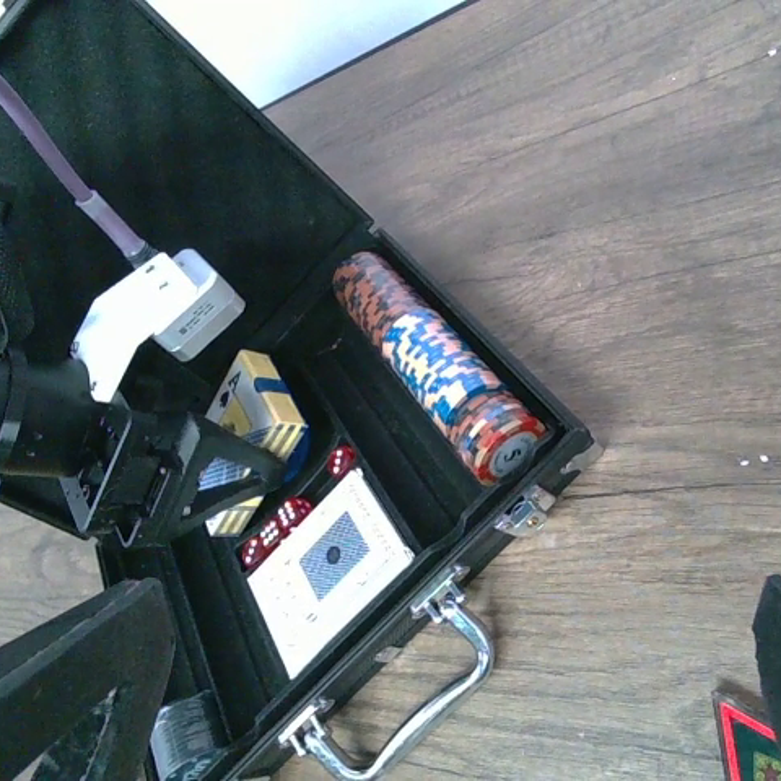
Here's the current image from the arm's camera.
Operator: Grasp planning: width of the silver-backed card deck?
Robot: 8.9 cm
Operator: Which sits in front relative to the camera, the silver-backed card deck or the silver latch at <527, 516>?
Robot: the silver latch
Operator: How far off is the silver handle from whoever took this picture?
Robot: 28.9 cm
